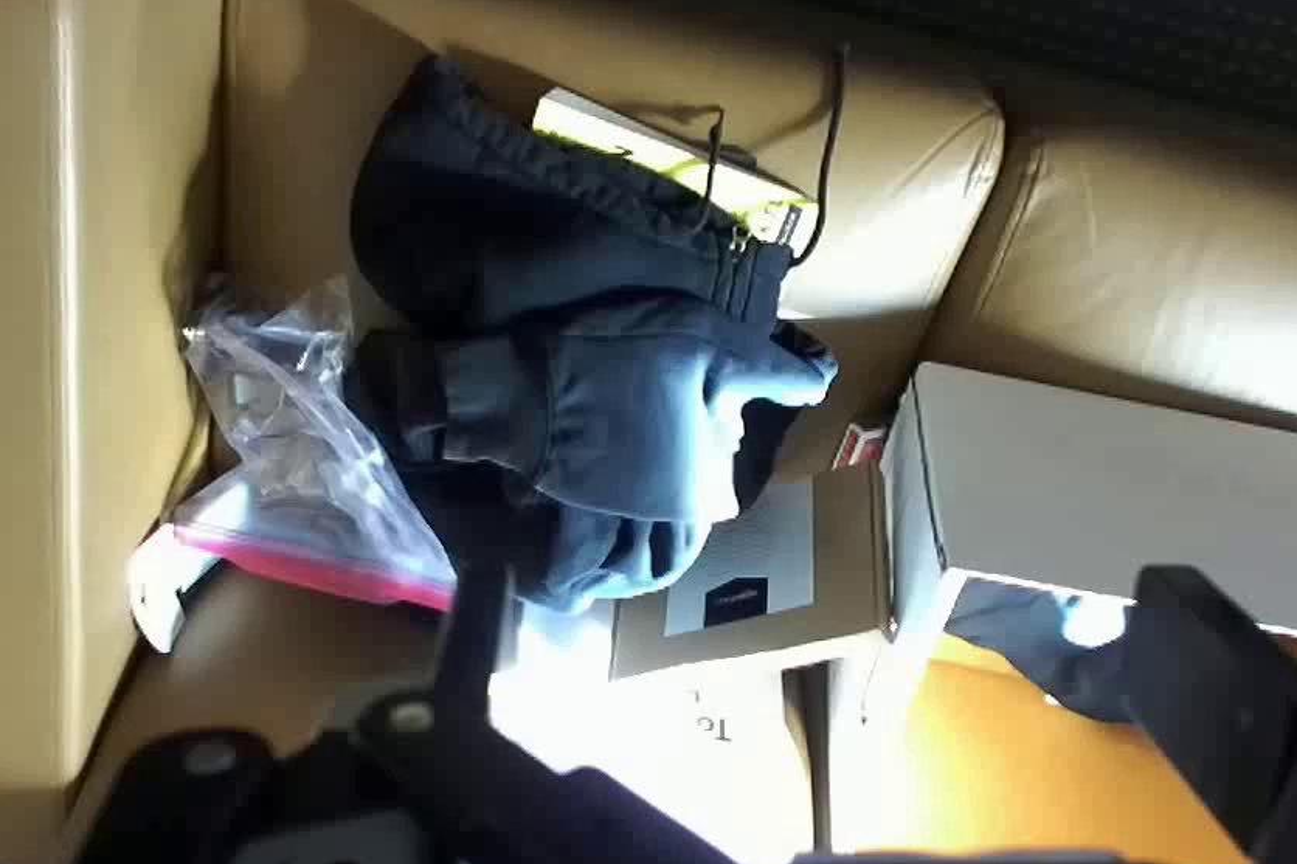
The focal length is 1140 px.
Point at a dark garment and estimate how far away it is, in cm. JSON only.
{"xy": [598, 374], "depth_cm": 75.1}
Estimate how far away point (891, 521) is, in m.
0.898
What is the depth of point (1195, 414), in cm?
95.5
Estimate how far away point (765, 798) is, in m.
0.895
